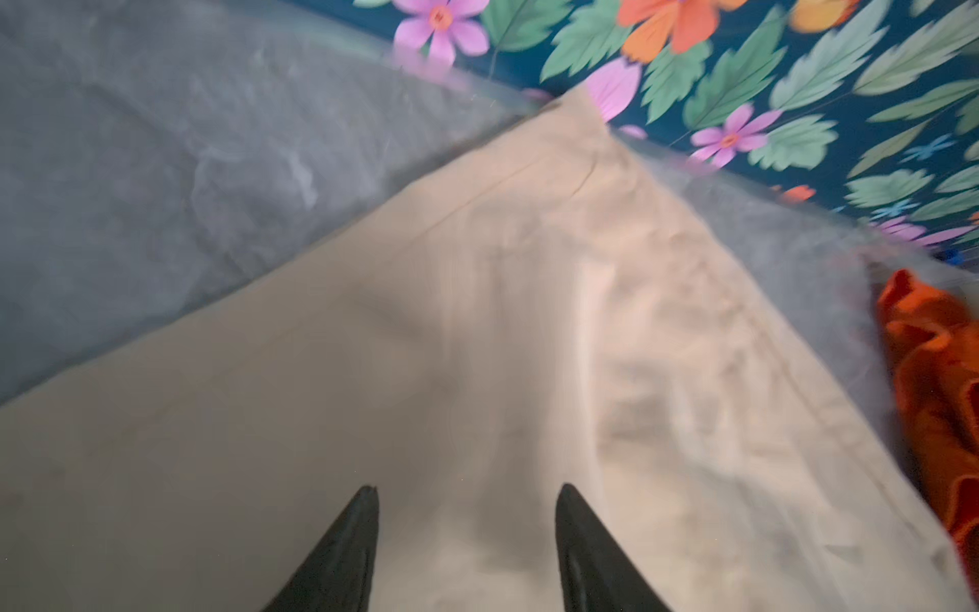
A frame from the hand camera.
offset to the beige shorts at <477, 345>, gripper frame = 0.5 cm right, then 0.2 cm up, then 7.4 cm forward
